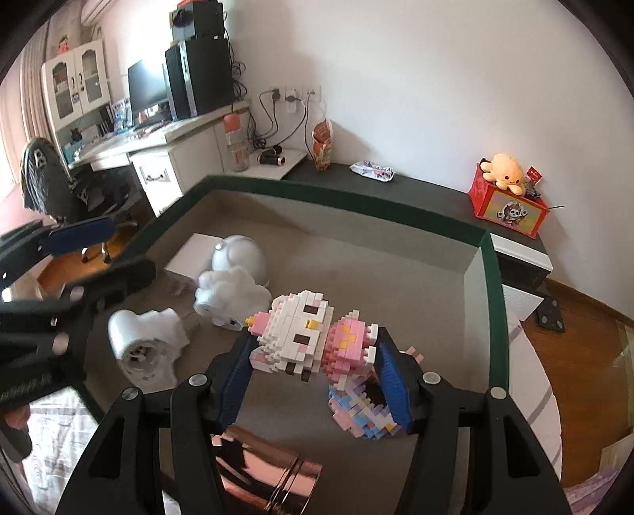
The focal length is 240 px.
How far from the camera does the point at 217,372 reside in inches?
3.12

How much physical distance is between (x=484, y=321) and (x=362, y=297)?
0.316 ft

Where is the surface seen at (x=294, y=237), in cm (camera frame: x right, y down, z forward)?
(-1.8, -3.3, 23.6)

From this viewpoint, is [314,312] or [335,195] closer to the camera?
[314,312]

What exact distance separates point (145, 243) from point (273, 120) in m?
1.089

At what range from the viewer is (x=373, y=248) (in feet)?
0.720

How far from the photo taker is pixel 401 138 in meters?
0.886

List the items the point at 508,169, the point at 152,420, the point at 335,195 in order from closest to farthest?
the point at 152,420 < the point at 335,195 < the point at 508,169

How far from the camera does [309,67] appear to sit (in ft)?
2.545

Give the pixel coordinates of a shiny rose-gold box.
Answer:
(266,472)

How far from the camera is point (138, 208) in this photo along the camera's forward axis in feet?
5.512

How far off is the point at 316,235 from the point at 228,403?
186 millimetres

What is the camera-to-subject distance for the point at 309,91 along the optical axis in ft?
2.833

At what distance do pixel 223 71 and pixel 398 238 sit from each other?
1134mm

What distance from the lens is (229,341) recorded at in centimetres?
16.5

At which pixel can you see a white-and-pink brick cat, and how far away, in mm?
(305, 337), 96 mm

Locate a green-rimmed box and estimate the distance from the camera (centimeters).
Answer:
[349,197], 19.6 centimeters

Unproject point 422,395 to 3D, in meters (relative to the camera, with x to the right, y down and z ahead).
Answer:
(0.037, 0.041, 0.068)

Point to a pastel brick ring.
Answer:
[365,412]

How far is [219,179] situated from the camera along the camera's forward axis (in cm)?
22.9

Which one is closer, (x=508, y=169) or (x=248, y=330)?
(x=248, y=330)
